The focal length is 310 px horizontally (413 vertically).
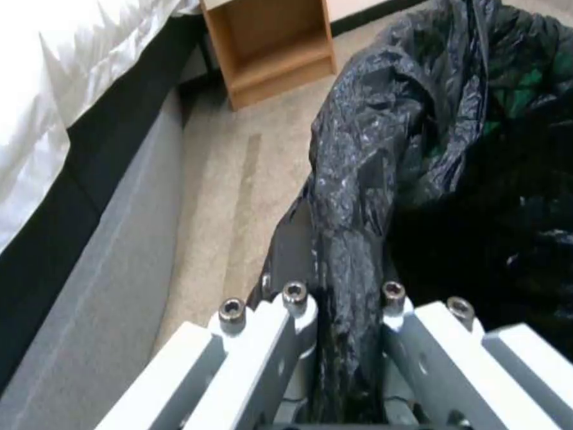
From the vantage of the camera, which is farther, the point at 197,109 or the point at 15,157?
the point at 197,109

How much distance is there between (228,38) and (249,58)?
0.10 m

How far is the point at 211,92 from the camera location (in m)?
1.35

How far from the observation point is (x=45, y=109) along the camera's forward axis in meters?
0.39

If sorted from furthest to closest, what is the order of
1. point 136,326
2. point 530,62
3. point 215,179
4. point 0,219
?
point 215,179 > point 136,326 > point 0,219 > point 530,62

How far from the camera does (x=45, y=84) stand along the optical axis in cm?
39.4

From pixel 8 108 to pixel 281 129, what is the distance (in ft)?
2.28

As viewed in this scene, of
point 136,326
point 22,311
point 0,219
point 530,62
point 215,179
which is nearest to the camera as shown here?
point 530,62

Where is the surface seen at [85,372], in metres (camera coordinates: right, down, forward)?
(-0.273, 0.161, 0.427)

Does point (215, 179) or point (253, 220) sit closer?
point (253, 220)

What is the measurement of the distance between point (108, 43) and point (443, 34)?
0.58 meters

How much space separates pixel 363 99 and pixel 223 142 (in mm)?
934

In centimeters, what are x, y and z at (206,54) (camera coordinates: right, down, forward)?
(-34.2, -51.8, 136.1)

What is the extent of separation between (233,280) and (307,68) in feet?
2.28

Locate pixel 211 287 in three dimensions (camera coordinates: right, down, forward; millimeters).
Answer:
(-152, 110, 637)

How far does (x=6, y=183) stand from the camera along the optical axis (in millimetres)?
339

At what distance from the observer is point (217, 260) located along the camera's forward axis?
681 millimetres

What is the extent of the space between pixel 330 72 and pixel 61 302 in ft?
3.08

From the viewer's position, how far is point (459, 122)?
0.516 ft

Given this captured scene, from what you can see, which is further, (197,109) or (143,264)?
(197,109)

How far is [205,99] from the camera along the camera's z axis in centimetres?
131.5

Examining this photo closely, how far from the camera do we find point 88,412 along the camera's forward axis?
16.71 inches

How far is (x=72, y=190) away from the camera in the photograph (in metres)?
0.49
